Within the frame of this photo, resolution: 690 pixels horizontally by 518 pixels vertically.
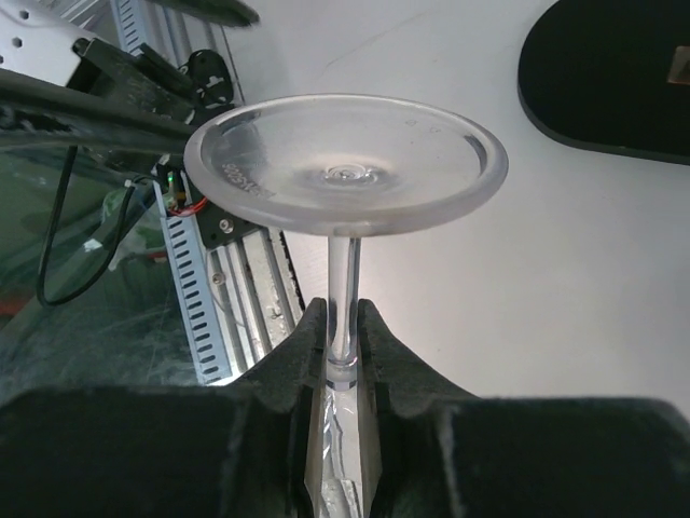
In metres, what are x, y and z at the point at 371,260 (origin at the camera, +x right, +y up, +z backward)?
(0.019, -0.001, -0.357)

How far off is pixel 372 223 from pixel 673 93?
30.9cm

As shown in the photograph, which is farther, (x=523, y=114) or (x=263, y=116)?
(x=523, y=114)

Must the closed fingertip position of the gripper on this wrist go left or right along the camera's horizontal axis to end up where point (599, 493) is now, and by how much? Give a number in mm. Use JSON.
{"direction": "right", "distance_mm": 20}

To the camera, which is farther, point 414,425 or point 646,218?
point 646,218

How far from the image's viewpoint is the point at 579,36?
30.0 centimetres

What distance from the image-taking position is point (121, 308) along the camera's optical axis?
1.490 feet

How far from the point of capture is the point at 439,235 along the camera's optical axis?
33.9cm

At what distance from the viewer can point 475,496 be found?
3.4 centimetres

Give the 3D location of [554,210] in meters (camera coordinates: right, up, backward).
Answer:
(0.153, 0.036, -0.312)

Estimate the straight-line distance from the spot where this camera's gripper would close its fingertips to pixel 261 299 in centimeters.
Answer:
25.6

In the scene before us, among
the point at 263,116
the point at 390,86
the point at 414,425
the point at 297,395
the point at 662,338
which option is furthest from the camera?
the point at 390,86

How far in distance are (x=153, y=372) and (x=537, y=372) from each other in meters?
0.360

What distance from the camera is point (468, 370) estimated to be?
0.323m

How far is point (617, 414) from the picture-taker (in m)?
0.033

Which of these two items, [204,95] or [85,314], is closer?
[204,95]

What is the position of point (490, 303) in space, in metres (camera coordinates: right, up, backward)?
(0.108, -0.034, -0.322)

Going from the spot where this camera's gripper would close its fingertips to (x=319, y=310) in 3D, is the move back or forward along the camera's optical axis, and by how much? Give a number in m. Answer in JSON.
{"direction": "back", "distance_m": 0.020}

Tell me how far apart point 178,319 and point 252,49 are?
0.922 ft

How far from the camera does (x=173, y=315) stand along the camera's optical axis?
42.5 centimetres

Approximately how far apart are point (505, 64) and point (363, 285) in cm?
21.1

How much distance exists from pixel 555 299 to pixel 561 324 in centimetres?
1.8

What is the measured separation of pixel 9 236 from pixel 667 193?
988 millimetres

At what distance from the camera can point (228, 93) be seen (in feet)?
1.350

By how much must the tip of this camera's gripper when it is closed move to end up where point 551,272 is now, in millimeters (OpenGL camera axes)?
(152, 7, -160)

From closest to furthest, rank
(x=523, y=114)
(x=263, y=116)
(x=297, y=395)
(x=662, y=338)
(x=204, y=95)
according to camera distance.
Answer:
(x=297, y=395)
(x=263, y=116)
(x=662, y=338)
(x=523, y=114)
(x=204, y=95)

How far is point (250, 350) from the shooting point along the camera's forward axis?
15.32 inches
